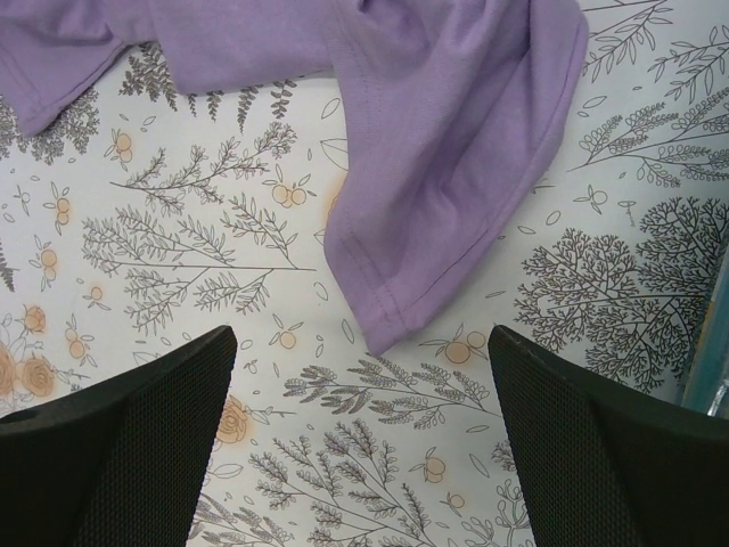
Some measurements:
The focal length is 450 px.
Give me the fingertip distance to the fabric near (459, 86).
(A) 3 centimeters
(B) 2 centimeters
(C) 5 centimeters
(D) 9 centimeters
(D)
